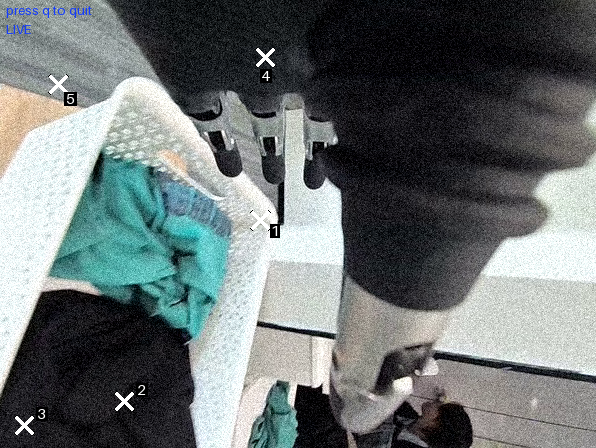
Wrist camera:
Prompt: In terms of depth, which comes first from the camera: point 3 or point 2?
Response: Point 3

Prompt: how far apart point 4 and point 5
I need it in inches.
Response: 33.4 in

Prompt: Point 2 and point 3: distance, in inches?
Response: 3.1 in

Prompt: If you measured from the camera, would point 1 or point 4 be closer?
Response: Point 4

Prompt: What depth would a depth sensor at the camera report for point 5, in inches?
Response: 24.9 in

